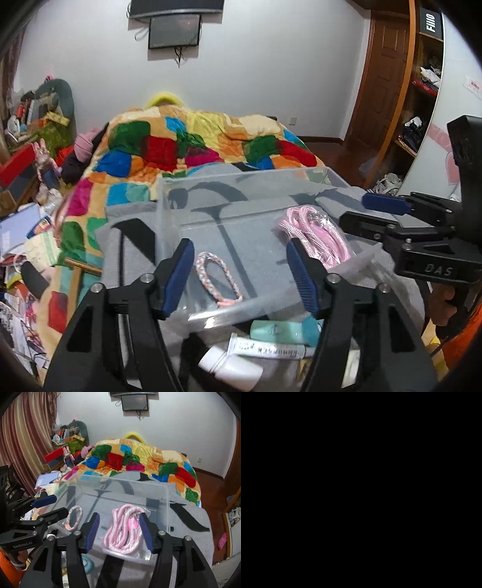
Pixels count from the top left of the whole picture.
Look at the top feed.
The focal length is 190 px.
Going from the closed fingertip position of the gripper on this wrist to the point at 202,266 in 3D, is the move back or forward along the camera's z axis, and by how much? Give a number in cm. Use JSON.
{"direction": "forward", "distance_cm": 5.3}

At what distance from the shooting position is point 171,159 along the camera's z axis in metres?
0.616

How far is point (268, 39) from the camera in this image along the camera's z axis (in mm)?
1202

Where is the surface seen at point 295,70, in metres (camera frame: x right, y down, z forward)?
(0.541, -1.235, 1.472)

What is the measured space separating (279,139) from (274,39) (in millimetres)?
1275

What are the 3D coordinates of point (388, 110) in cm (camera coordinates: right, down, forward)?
(158.6, -91.6, 136.7)

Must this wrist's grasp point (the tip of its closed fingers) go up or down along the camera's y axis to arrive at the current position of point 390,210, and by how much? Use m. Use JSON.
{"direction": "up", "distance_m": 0.020}

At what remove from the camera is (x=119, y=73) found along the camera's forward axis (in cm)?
101.0

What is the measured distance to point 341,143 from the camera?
2.215 metres

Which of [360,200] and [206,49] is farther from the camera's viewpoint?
[206,49]

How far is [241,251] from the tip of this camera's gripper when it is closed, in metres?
0.101

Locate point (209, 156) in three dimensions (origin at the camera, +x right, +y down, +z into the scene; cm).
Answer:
(-11.6, -14.4, 67.5)

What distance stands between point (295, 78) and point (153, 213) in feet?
6.154

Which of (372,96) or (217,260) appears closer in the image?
(217,260)

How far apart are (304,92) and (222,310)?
81.56 inches

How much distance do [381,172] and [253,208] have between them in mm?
1511

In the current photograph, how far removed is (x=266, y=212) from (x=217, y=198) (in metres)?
0.085

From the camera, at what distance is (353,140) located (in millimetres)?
1995

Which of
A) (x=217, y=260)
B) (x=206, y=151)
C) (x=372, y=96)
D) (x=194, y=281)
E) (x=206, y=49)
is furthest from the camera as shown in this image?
(x=372, y=96)

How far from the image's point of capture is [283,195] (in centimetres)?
29.2

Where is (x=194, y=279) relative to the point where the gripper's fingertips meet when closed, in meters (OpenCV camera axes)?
(-0.051, 0.058, 0.053)

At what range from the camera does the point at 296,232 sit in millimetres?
223

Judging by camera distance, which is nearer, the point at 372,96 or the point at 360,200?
the point at 360,200

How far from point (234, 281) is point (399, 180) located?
1.735 metres

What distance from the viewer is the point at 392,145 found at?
1.031 metres

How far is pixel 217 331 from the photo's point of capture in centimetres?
14.3

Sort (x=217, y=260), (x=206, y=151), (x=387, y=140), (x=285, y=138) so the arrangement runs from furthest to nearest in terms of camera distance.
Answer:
(x=387, y=140) > (x=285, y=138) > (x=206, y=151) > (x=217, y=260)
